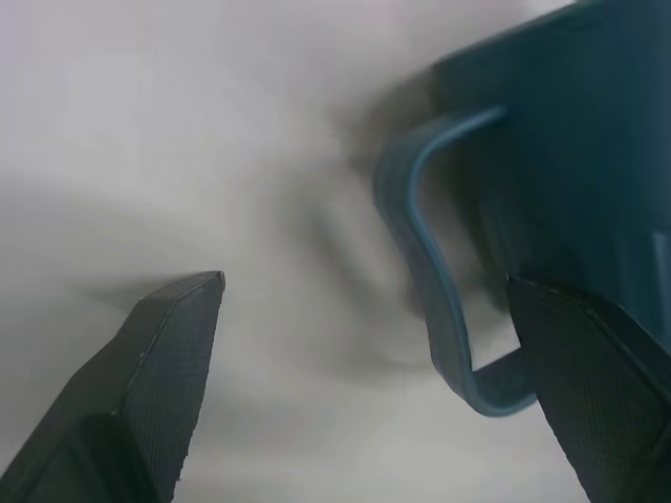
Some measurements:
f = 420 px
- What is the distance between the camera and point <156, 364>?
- roughly 66 mm
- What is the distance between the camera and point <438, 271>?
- roughly 87 mm
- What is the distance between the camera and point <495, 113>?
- roughly 88 mm
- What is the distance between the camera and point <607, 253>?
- roughly 80 mm
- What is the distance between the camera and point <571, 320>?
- roughly 75 mm
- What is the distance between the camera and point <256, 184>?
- roughly 110 mm
